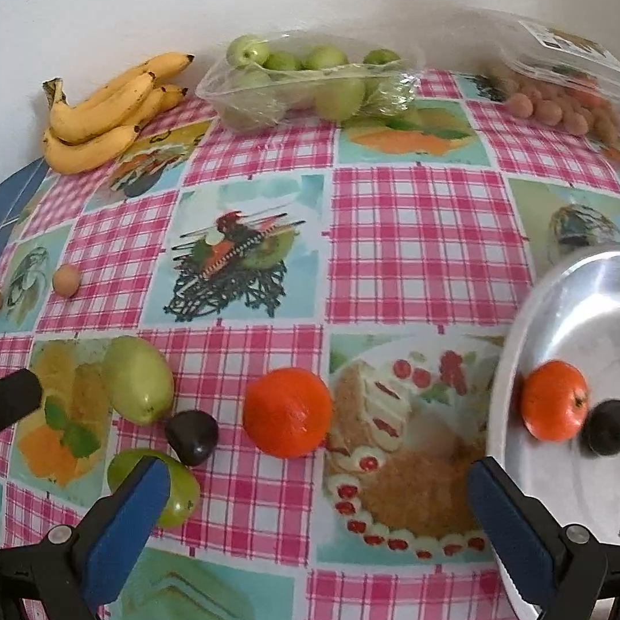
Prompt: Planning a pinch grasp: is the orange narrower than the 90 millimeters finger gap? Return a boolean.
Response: true

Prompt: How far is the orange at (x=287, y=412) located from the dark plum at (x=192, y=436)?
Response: approx 53 millimeters

